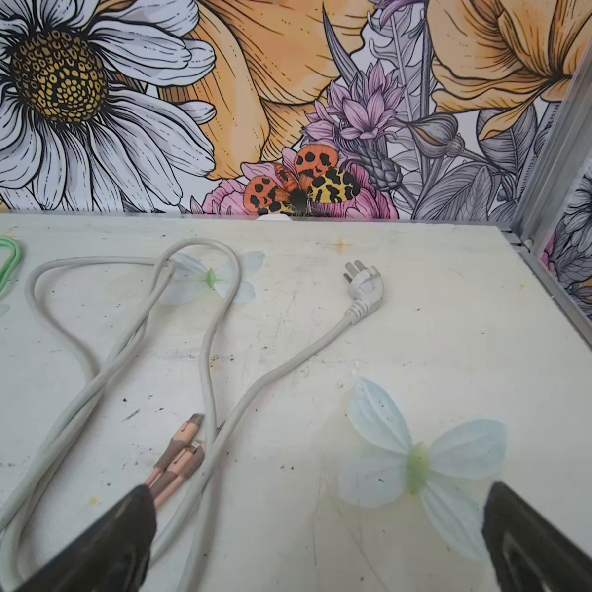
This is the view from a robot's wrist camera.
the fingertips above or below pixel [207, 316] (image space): below
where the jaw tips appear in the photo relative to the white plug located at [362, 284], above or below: below
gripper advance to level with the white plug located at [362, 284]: 20.6 centimetres
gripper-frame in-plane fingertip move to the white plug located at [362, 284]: 4.1 centimetres to the right, 2.2 centimetres down
